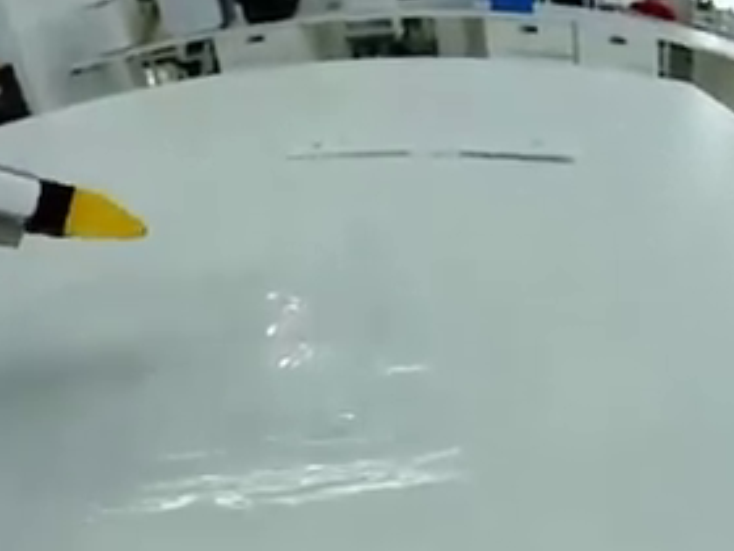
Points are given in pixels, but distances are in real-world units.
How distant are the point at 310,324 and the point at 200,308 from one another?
2.98 inches

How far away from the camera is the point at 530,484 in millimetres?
218

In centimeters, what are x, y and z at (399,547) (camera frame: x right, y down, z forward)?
(1.7, 10.1, 19.4)

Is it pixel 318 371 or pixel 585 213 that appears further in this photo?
pixel 585 213

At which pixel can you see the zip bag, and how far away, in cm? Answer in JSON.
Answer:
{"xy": [292, 481], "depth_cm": 22.3}

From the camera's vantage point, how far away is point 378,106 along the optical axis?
0.74 meters

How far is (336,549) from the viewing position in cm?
19.4

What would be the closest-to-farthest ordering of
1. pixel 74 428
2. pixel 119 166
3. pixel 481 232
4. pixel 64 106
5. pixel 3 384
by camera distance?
pixel 74 428
pixel 3 384
pixel 481 232
pixel 119 166
pixel 64 106

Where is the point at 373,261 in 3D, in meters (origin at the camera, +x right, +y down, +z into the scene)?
(0.005, -0.010, 0.378)

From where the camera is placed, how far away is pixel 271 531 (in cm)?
20.1

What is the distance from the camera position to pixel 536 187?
0.48m

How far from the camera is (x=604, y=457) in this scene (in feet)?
0.75

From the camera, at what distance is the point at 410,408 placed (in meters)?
0.26

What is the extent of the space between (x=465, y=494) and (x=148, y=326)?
0.22m

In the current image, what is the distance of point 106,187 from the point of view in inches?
22.75

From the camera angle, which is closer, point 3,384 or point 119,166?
point 3,384

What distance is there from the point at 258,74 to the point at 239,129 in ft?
1.40

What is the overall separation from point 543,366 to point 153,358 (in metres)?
0.22
